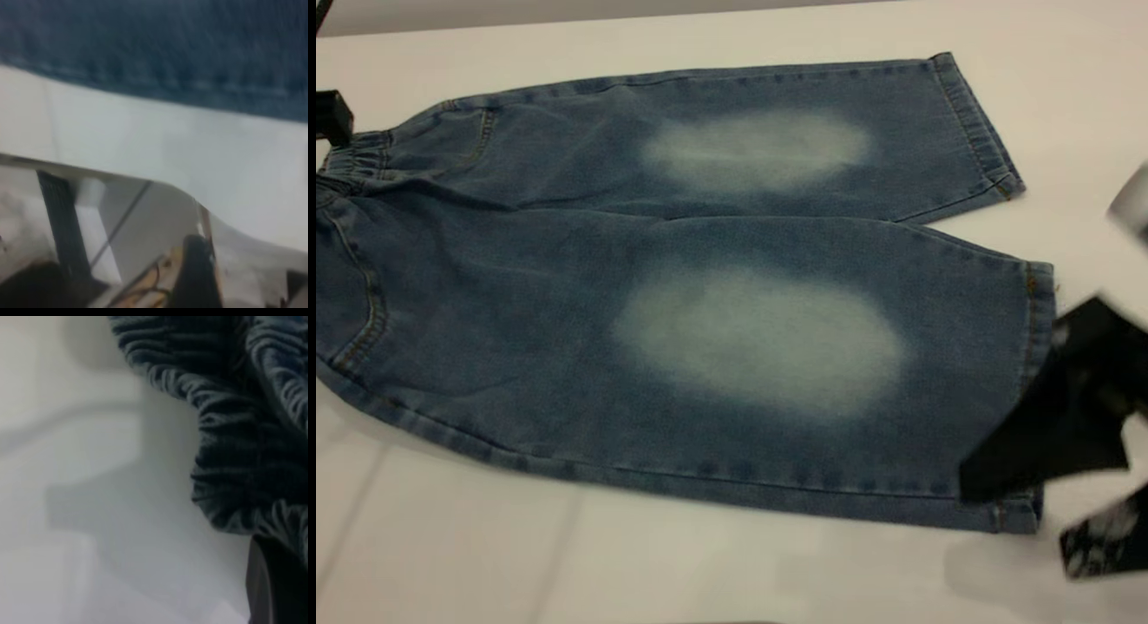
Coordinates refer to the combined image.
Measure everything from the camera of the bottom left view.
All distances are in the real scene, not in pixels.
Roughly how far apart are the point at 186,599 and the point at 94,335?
0.426ft

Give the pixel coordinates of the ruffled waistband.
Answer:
[264,432]

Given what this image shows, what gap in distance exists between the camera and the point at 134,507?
18.1 centimetres

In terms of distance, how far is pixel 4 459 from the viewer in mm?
175

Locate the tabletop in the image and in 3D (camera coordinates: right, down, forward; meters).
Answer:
(26, 476), at (-0.058, 0.003, 0.176)

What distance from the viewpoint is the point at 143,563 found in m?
0.18

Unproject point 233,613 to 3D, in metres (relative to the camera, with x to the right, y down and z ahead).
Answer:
(0.039, 0.071, 0.196)

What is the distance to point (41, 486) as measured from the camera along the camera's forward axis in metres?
0.18

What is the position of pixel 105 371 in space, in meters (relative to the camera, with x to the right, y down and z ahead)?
(-0.021, -0.043, 0.175)

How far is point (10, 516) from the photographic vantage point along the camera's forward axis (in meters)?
0.18

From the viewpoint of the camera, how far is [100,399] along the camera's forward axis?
0.17m

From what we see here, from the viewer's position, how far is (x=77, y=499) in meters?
0.18

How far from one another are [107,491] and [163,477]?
0.086 ft

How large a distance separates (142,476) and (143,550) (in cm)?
3.5

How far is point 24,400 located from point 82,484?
0.147 feet

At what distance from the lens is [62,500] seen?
0.18m
